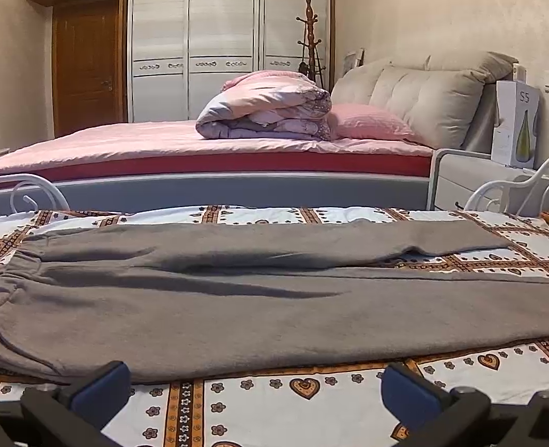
farther object (the spot at pixel 33,47 | the spot at pixel 314,231):
the spot at pixel 33,47
the spot at pixel 284,125 depth estimate:
1.54 m
camera-to-spot at pixel 385,148 distance:
1.46 m
